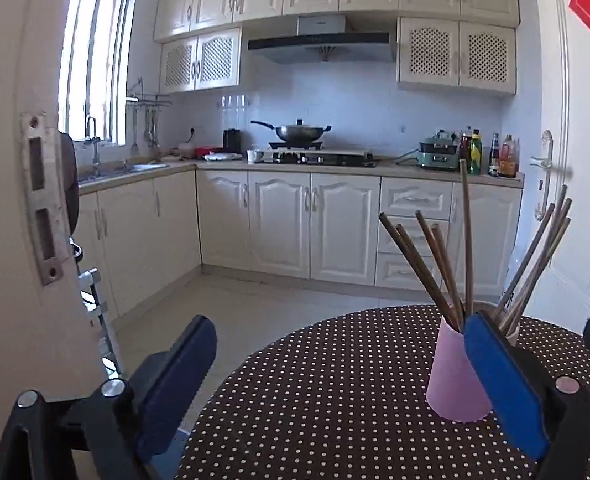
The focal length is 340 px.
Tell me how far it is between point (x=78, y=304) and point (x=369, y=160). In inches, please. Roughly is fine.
77 inches

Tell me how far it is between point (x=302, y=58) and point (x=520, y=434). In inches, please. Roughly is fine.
93 inches

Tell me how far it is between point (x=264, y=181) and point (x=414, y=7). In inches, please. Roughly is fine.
54 inches

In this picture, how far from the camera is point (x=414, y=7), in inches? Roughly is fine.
61 inches

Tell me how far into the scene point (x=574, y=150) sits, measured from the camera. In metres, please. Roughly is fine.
0.57 metres

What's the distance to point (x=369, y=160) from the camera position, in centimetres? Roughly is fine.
202 centimetres

